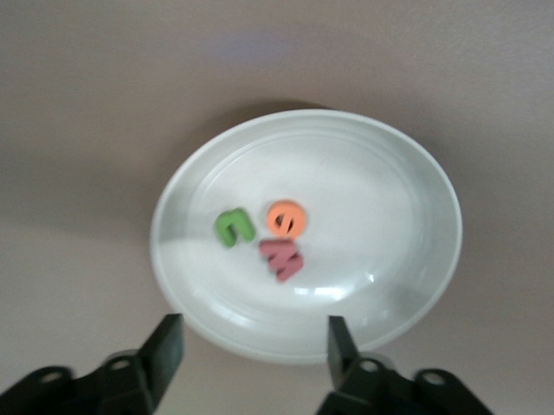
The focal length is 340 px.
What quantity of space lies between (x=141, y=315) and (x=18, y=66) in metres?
0.19

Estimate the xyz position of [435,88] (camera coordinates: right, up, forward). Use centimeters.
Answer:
(9.1, 7.0, 19.2)

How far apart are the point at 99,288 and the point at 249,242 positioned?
12.7 centimetres

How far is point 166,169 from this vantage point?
0.21 metres

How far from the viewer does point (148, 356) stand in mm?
118

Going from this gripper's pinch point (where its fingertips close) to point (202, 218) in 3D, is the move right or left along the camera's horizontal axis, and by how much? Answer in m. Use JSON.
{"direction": "left", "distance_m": 0.040}

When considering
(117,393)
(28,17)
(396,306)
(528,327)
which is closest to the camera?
(117,393)

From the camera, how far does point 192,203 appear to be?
215 mm

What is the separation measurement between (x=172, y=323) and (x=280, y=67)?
0.14 metres

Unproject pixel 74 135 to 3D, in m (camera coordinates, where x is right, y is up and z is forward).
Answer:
(-0.124, 0.045, 0.202)

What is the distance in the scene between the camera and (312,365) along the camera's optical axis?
306 mm

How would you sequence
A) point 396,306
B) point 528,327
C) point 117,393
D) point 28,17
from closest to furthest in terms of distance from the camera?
point 117,393, point 28,17, point 396,306, point 528,327

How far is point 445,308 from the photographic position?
0.27 meters

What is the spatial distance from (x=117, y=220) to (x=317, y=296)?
6.19 inches

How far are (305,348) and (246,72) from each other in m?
0.21

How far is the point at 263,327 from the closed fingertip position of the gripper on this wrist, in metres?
0.11

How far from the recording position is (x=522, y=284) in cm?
26.3

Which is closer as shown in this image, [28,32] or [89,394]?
[89,394]

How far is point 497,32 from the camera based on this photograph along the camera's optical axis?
0.587ft

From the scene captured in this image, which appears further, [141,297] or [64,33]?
[141,297]

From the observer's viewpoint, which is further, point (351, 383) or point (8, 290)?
point (8, 290)

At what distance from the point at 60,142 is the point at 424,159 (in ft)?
0.72

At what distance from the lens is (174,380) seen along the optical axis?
314 mm

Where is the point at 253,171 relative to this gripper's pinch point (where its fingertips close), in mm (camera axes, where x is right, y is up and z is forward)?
(-5, 83, 47)

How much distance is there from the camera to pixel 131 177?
0.22 meters

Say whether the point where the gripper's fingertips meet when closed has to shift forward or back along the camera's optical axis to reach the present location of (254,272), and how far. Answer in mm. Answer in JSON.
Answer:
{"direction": "forward", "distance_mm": 85}

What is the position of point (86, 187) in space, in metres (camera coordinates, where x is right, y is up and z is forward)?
(-0.127, 0.014, 0.218)
